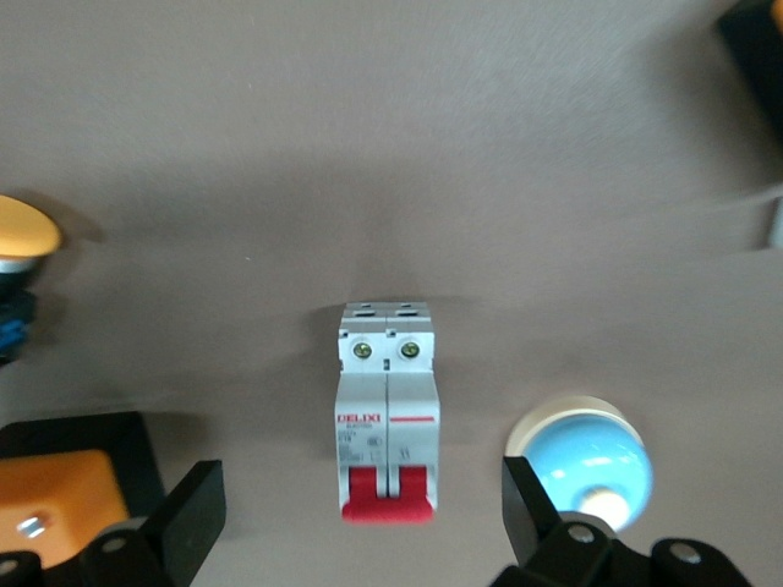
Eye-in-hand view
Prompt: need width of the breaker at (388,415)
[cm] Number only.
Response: 3.7

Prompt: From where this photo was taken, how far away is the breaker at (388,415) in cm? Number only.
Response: 16.9

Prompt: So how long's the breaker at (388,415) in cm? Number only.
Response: 9.0

